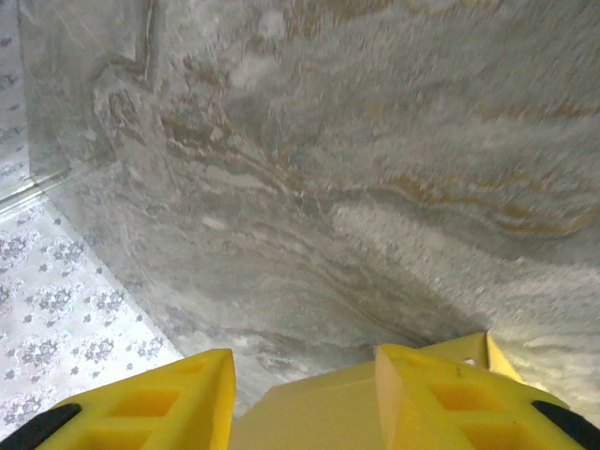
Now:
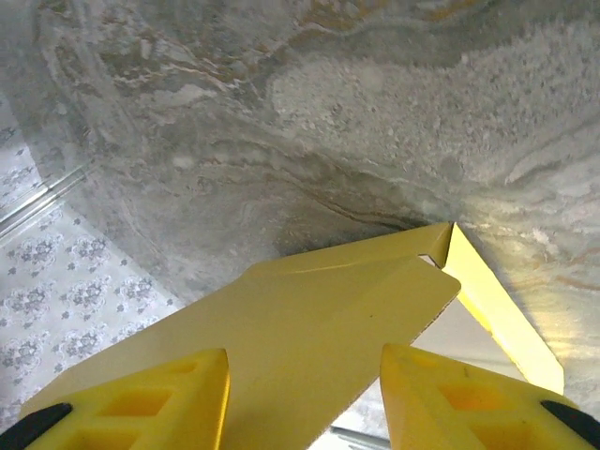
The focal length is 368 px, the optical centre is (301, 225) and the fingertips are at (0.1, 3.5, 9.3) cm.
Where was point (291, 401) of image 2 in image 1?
out of view
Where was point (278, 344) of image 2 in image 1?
out of view
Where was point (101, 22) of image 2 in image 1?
[177, 98]
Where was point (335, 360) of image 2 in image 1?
out of view
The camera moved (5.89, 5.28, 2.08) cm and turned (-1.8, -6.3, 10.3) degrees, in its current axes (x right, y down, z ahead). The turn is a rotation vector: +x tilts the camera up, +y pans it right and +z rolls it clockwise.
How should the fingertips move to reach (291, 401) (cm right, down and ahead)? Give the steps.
Same point in image 1: out of view, so can't triangulate
Depth ≈ 10.9 cm
Right of the camera = (x − centre x) × depth ÷ focal length = (291 − 301) × 10.9 ÷ 368 = -0.3 cm
Down from the camera = (y − centre y) × depth ÷ focal length = (401 − 225) × 10.9 ÷ 368 = 5.2 cm
Offset = (right, down, depth) − fingertips = (-0.3, 5.2, 10.9) − (0.1, 3.5, 9.3) = (-0.4, 1.7, 1.6) cm
If I closed now, would that point be between the fingertips? no
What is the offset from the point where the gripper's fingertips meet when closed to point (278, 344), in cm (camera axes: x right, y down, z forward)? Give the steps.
Same point in image 1: out of view, so can't triangulate
Depth ≈ 14.5 cm
Right of the camera = (x − centre x) × depth ÷ focal length = (278 − 301) × 14.5 ÷ 368 = -0.9 cm
Down from the camera = (y − centre y) × depth ÷ focal length = (344 − 225) × 14.5 ÷ 368 = 4.7 cm
Offset = (right, down, depth) − fingertips = (-0.9, 4.7, 14.5) − (0.1, 3.5, 9.3) = (-1.0, 1.2, 5.2) cm
If I closed now, would that point be between the fingertips? no
